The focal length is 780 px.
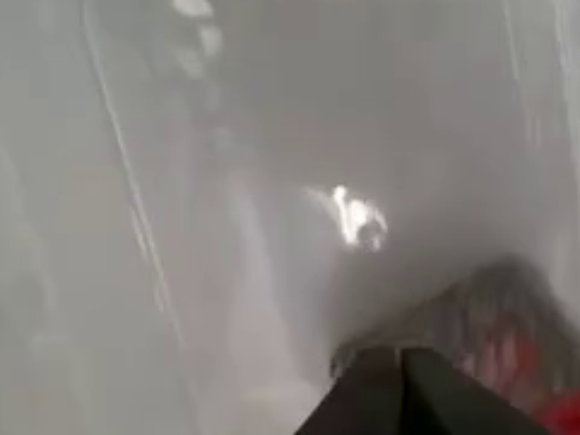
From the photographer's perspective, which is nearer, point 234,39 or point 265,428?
point 234,39

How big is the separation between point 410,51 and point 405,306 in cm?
7.0

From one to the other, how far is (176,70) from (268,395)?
0.314 ft

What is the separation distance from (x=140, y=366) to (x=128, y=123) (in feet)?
0.23

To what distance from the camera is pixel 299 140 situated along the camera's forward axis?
20.9 centimetres

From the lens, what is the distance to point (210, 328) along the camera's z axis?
22.4 centimetres

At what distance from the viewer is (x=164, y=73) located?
20.7 centimetres

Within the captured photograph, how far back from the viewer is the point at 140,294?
0.22 metres

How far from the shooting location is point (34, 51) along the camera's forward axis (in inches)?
8.17

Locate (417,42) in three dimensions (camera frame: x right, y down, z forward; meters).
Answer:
(0.033, -0.045, 0.201)

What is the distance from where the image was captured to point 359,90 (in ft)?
0.67

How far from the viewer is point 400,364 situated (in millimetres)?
97

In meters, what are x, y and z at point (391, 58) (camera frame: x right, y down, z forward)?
(0.027, -0.041, 0.202)

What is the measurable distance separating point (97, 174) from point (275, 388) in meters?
0.08

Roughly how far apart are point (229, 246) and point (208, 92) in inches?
1.67

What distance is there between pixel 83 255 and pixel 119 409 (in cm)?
4.8

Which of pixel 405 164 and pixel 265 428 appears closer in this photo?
pixel 405 164

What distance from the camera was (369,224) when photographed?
0.21 m

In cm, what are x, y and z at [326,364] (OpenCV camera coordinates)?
(1.1, 4.3, 22.4)

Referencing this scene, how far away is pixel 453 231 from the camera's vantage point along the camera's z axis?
21.2cm
